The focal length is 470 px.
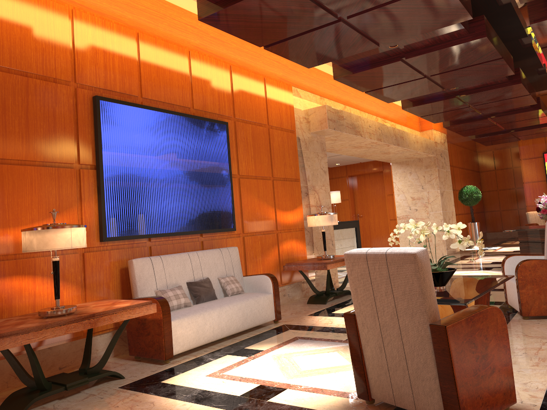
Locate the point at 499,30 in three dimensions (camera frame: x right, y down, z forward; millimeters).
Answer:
(3848, -2660, 8070)

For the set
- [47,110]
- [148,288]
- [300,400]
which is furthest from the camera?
[148,288]

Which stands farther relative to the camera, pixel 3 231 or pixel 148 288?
pixel 148 288

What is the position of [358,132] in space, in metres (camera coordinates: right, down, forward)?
(1.63, -1.04, 9.09)

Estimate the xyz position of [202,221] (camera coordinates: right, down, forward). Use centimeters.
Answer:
(-86, 43, 573)

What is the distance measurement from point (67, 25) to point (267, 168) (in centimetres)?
338

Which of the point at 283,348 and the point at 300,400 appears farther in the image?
the point at 283,348

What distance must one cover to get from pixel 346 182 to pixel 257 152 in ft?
31.6

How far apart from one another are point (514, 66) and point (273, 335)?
8.46 metres

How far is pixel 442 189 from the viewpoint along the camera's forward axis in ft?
43.5

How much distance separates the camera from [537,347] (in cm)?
381

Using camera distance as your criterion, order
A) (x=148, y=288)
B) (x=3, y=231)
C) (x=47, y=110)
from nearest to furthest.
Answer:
(x=3, y=231)
(x=47, y=110)
(x=148, y=288)

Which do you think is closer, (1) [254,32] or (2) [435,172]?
(1) [254,32]

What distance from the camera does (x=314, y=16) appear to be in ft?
16.2

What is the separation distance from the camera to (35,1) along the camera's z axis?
4.36 metres

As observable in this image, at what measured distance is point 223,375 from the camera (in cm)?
376

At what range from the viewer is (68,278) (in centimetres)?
431

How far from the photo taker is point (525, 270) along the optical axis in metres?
4.76

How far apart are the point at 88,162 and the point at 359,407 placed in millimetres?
3303

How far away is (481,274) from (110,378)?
6830 mm

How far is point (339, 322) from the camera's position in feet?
17.6

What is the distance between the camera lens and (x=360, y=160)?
562 inches

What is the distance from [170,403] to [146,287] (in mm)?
1597
